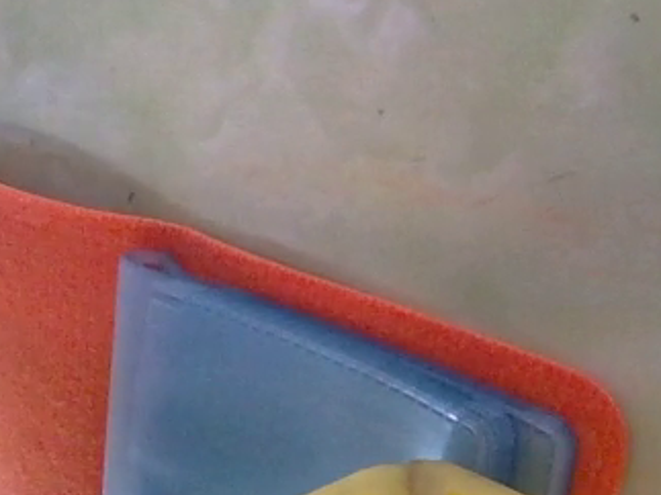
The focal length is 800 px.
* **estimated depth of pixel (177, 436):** 121 mm
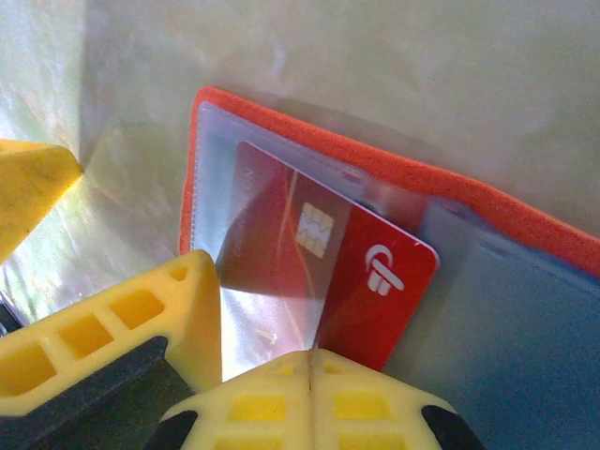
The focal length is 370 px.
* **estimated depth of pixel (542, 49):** 55 mm
